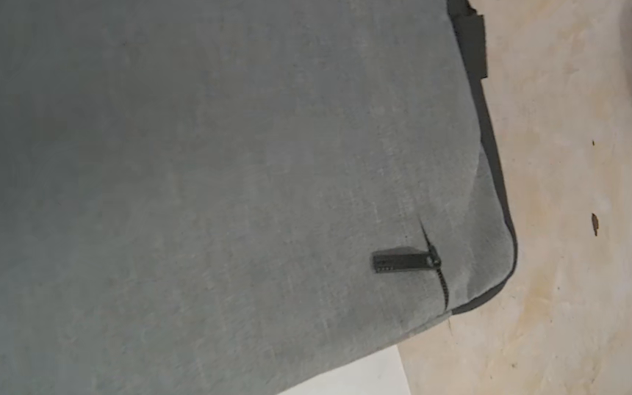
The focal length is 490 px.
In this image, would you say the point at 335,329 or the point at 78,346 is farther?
the point at 335,329

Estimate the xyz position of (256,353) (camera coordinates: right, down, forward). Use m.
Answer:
(-0.021, 0.055, 0.194)

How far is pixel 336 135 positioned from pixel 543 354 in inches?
9.72

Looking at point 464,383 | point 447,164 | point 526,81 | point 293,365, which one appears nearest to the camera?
point 293,365

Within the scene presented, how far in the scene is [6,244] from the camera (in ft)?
0.526

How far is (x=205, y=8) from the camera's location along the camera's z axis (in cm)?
19.2

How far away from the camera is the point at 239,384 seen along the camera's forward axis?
192mm

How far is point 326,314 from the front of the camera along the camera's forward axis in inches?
8.17

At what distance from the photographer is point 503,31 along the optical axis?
1.144 feet

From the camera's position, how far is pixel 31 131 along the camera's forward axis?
0.540 ft

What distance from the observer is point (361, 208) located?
220mm

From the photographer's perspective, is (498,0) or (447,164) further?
(498,0)

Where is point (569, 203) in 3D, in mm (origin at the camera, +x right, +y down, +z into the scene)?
(205, 5, 376)

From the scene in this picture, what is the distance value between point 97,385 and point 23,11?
114mm

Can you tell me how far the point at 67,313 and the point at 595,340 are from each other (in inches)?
15.02

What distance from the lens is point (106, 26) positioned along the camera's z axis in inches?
6.92

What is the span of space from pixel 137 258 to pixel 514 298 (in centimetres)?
26.4

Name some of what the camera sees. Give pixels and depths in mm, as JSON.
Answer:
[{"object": "bench", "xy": [572, 313], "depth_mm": 370}, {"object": "grey bag", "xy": [37, 61], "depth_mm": 166}]
